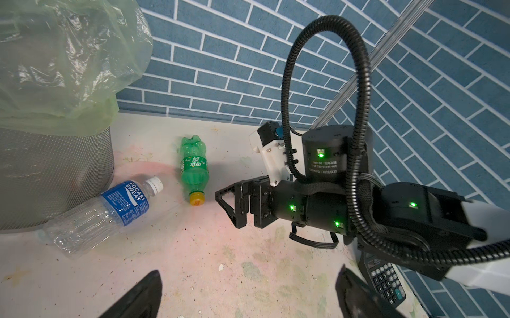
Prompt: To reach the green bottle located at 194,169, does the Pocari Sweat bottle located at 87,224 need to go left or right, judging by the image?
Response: Right.

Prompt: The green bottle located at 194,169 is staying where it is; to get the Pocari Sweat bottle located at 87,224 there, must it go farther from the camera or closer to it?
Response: Farther.

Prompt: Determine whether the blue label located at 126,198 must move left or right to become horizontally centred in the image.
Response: Right.

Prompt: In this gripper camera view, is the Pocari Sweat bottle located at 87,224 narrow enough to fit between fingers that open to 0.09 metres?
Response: Yes.

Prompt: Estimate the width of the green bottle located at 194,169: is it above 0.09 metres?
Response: No.

